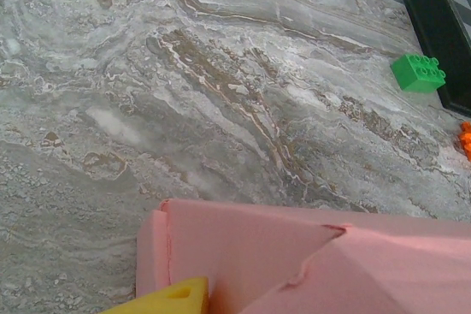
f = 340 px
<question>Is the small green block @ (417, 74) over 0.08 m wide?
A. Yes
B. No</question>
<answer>B.</answer>
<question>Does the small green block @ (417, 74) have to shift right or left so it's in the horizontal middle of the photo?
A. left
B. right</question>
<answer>A.</answer>
